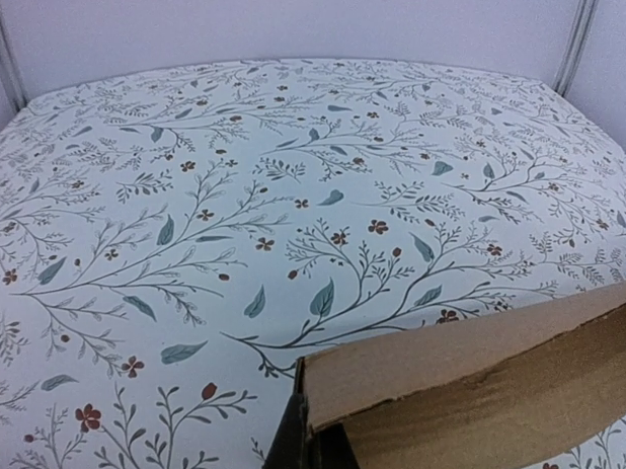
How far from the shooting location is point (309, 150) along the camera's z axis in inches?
13.96

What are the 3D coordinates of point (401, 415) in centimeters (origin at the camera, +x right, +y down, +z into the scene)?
(4.3, 8.7, 14.7)

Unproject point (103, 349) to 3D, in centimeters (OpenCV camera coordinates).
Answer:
(-14.0, 7.8, 19.4)

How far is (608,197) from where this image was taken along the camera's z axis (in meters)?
0.338

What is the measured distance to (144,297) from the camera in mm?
225

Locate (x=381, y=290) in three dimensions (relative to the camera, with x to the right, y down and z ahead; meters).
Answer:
(0.048, 0.039, 0.239)

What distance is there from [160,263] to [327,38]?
0.501 metres

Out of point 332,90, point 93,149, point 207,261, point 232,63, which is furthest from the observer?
point 232,63

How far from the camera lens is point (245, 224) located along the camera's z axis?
10.96 inches

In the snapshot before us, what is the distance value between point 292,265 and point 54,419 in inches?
7.92

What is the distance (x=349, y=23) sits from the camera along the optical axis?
0.532 metres

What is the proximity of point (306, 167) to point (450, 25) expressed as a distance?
47.5 centimetres

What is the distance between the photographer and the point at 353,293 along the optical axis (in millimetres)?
237

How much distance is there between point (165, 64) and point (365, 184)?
46.6cm

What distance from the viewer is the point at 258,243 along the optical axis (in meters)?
0.265

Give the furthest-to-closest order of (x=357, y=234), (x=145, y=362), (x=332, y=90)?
1. (x=332, y=90)
2. (x=357, y=234)
3. (x=145, y=362)

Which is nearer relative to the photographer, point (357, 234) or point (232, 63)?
point (357, 234)

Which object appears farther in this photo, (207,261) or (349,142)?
(349,142)

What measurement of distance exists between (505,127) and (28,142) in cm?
70.0

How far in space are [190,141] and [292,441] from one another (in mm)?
357

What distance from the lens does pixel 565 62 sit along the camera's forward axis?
0.583 m

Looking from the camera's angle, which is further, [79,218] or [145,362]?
[79,218]

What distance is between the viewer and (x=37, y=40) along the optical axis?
0.433 metres
